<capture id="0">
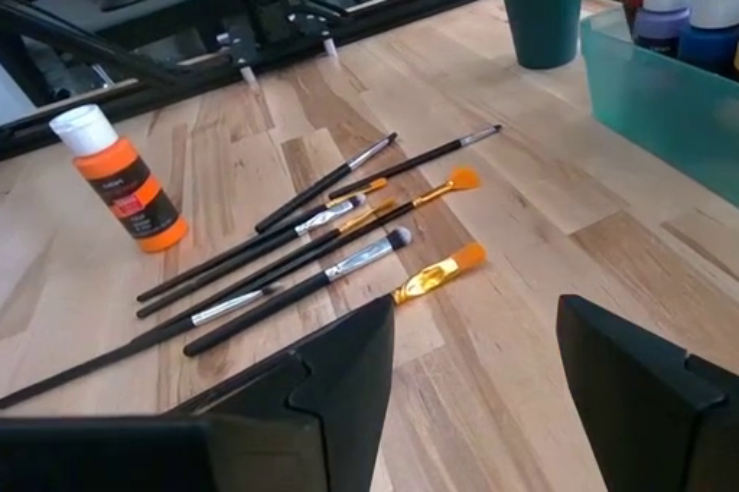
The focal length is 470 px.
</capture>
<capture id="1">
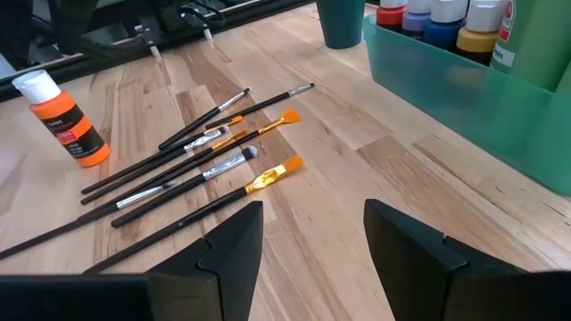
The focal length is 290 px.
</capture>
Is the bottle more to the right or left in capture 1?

left

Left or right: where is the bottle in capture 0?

left

